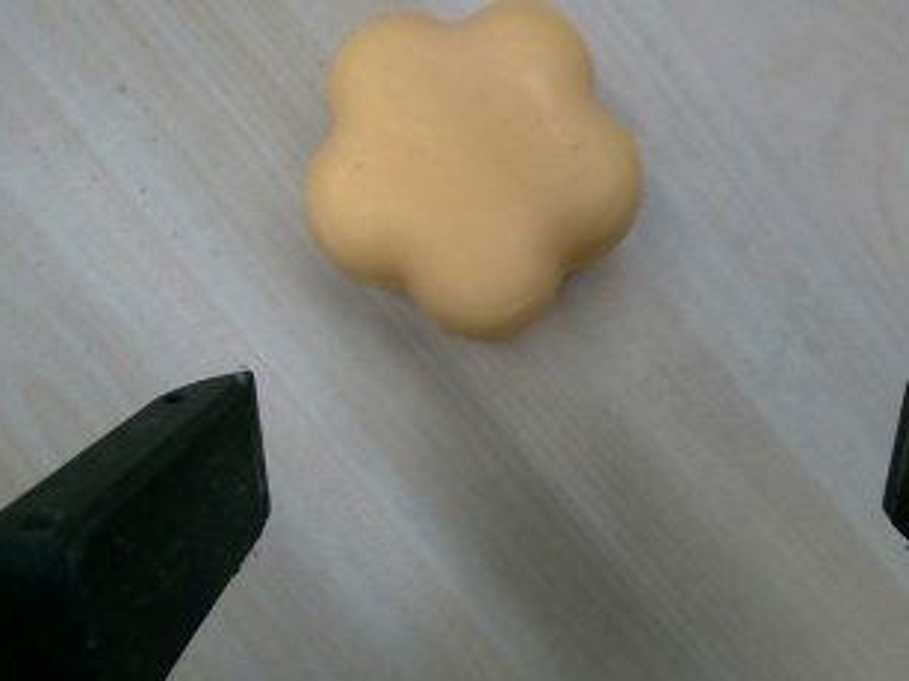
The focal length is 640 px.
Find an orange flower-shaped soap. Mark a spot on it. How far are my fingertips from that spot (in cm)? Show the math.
Where the fingertips would meet: pixel (569, 390), depth ≈ 11.2 cm
Orange flower-shaped soap: pixel (473, 175), depth ≈ 11.3 cm
Forward = object depth - fingertip depth = 11.3 - 11.2 = 0.1 cm
Right of the fingertips ≈ -1.7 cm
Down from the fingertips ≈ -3.8 cm
Straight-line distance = sqrt(forward^2 + right^2 + down^2) = sqrt(0.1^2 + (-1.7)^2 + (-3.8)^2) = 4.2 cm
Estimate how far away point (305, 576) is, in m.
0.145
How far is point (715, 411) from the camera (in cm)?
14.9
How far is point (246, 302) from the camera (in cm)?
14.7
